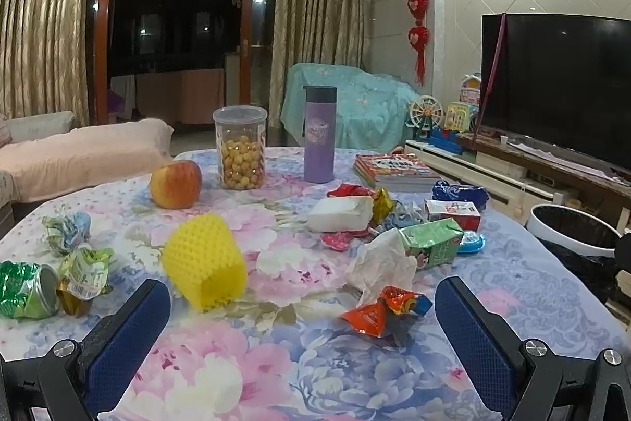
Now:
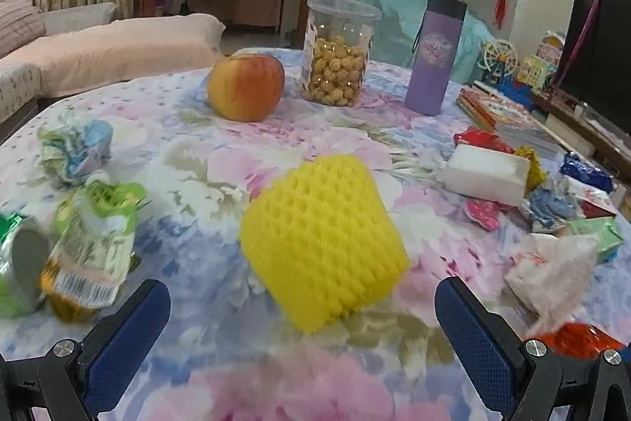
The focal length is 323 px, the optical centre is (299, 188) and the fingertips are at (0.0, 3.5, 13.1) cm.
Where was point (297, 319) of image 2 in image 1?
[195, 306]
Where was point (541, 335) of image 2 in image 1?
[365, 304]
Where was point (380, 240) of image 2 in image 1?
[223, 252]
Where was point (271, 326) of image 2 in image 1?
[184, 312]
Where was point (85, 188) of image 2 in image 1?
[78, 249]
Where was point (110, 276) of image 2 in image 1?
[96, 287]
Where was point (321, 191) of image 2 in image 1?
[193, 232]
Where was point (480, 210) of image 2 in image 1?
[332, 239]
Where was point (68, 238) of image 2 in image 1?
[73, 269]
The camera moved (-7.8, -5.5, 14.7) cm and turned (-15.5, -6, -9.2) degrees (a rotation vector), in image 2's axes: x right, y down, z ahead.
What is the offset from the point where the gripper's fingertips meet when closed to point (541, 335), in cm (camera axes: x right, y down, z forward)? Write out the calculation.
Same point in image 1: (365, 304)
Lens distortion: too large to triangulate
Depth ≈ 15.4 cm
Right of the camera ≈ 16.2 cm
Down from the camera ≈ 9.8 cm
Offset = (right, down, depth) - fingertips = (16.2, 9.8, 15.4) - (0.0, 3.5, 13.1) = (16.2, 6.3, 2.3) cm
Between the fingers? no
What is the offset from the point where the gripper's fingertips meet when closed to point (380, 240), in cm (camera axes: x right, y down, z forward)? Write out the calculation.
Same point in image 1: (223, 252)
Lens distortion: small
Without the rotation = (223, 252) rotated by (15.5, 6, 9.2) degrees = (257, 154)
Disparity in x = 257 - 380 = -123 px
Pixels from centre = 257 - 299 = -42 px
Depth = (focal length * move right - pixels from centre * move ahead) / disparity = (323 * (-7.8) - (-42) * 14.7) / (-123) = (-2519.4 - (-617.4)) / (-123) = -1902 / (-123) = 15.5 cm
Right of the camera ≈ 4.0 cm
Down from the camera ≈ 2.6 cm
Offset = (right, down, depth) - fingertips = (4.0, 2.6, 15.5) - (0.0, 3.5, 13.1) = (4.0, -0.9, 2.4) cm
Between the fingers? no
